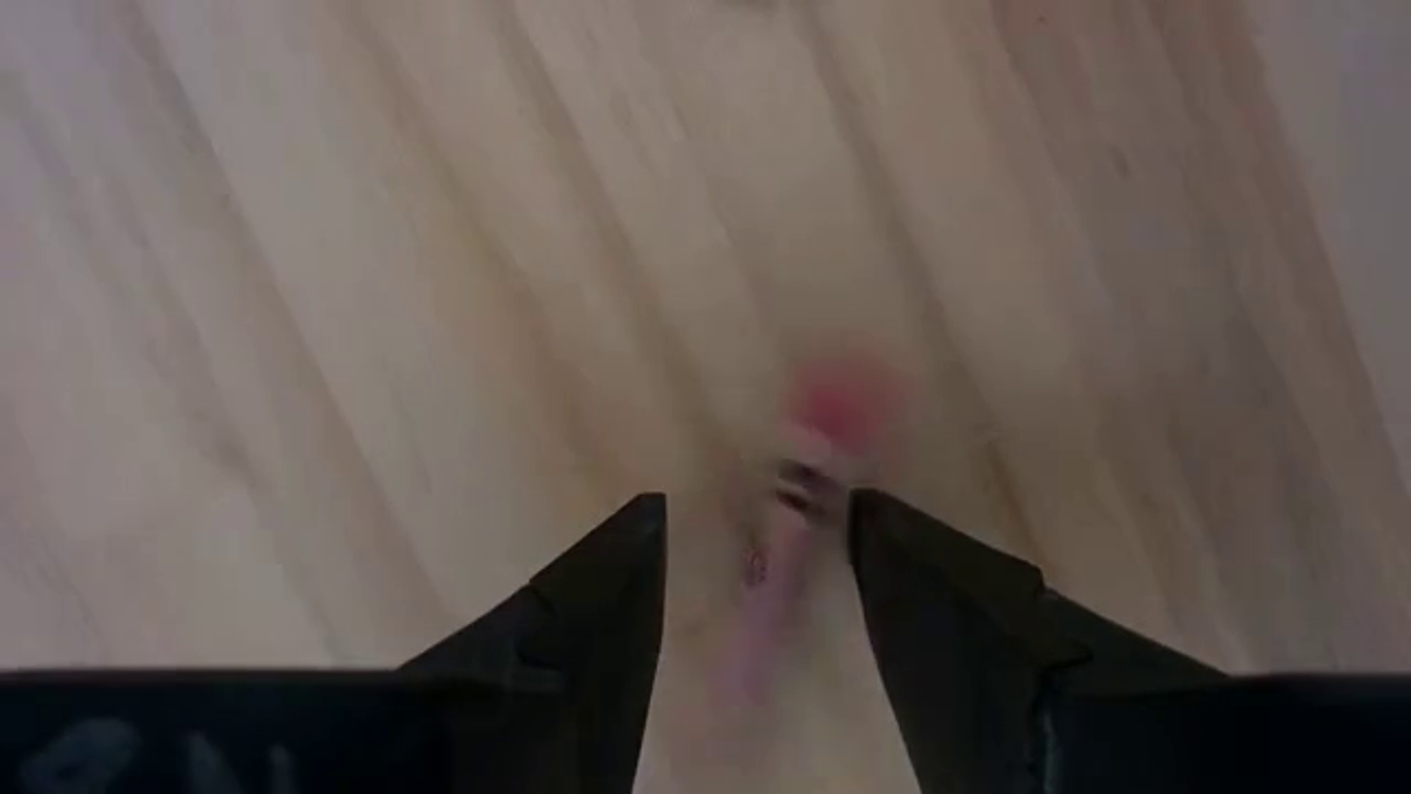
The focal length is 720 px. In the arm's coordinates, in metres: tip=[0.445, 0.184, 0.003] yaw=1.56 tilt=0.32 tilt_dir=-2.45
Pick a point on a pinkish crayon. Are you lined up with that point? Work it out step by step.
Pinkish crayon: at (821, 420)
Going straight down, the gripper lands at: (776, 527)
Error right in the image ≈ 0.007 m
Error up in the image ≈ 0.017 m
Image right, in the arm's axes = (cos(yaw), sin(yaw)) = (cos(1.56), sin(1.56)) = (0.011, 1.000)
Image up, in the arm's axes = (-sin(yaw), cos(yaw)) = (-1.000, 0.011)
Move = error right × image right + error up × image up = 0.007 × (0.011, 1.000) + 0.017 × (-1.000, 0.011) = (-0.017, 0.007) m
New position = tip + move = (0.445, 0.184) + (-0.017, 0.007) = (0.428, 0.191) m
Distance to move = √((-0.017)² + 0.007²) = 0.018 m
Lined up (within 0.02 m)? 0.018 < 0.02, so yes
